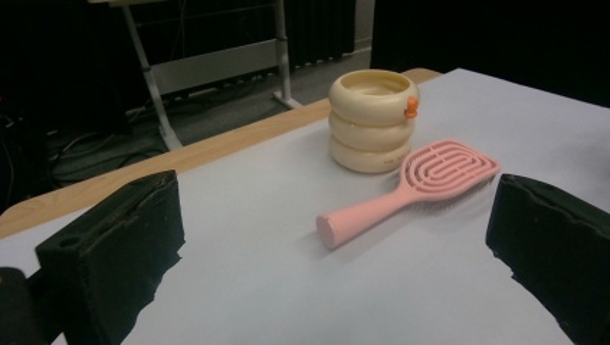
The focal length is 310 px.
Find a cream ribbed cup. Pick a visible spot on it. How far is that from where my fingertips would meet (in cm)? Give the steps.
Where the fingertips would meet: pixel (331, 193), depth ≈ 11.4 cm
Cream ribbed cup: pixel (373, 120), depth ≈ 33.1 cm
Forward = object depth - fingertip depth = 33.1 - 11.4 = 21.7 cm
Right of the fingertips ≈ 6.3 cm
Down from the fingertips ≈ -6.4 cm
Total distance = √(forward² + right² + down²) = √(21.7² + 6.3² + (-6.4)²) = 23.5 cm
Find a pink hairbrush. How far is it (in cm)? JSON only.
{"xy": [409, 187], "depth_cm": 31.7}
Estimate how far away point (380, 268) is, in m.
0.271
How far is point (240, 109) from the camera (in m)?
1.962
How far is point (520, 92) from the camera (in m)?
0.547
